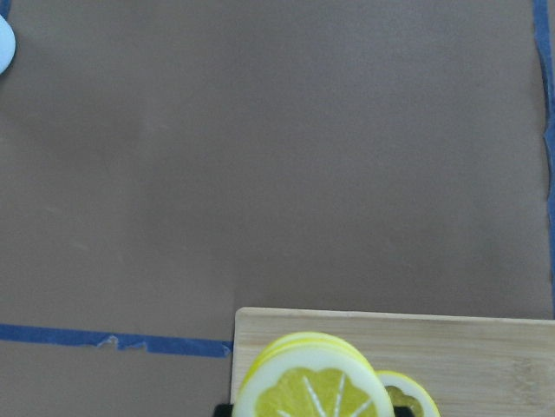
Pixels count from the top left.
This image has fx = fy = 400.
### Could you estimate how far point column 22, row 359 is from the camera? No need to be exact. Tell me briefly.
The depth is 10 in.

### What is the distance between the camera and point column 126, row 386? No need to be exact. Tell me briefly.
Looks like 10 in.

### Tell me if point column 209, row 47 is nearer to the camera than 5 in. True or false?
False

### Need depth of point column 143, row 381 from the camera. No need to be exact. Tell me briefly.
Its depth is about 10 in.

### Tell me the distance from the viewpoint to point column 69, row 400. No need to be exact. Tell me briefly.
About 10 in from the camera.

